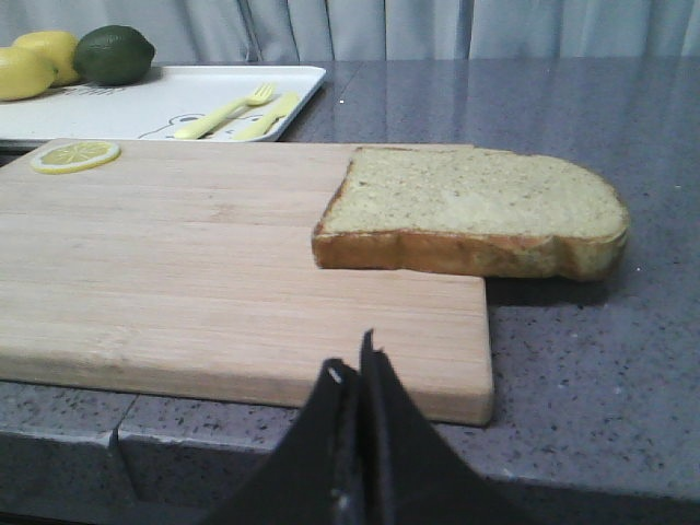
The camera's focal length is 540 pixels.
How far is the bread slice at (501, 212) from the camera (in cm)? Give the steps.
Physical size ≈ 14.0 cm
Edges: (329, 203), (629, 219)
Size in pixels = √((629 - 329)² + (219 - 203)²) = 300 px
Distance from the camera = focal length · physical size / size in pixels = 540 · 14.0 / 300 = 25.2 cm
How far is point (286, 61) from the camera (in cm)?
75.5
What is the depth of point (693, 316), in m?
0.235
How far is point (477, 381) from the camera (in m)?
0.186
